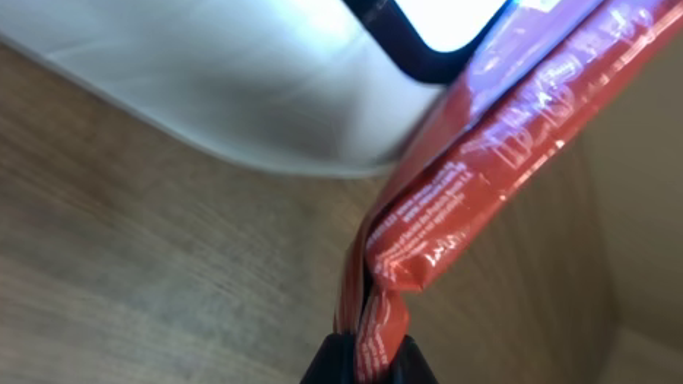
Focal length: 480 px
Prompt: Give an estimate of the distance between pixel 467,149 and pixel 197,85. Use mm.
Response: Estimated: 44 mm.

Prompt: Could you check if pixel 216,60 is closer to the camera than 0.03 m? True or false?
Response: false

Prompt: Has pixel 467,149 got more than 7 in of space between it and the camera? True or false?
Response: false

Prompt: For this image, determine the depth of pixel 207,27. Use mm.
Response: The depth is 63 mm.

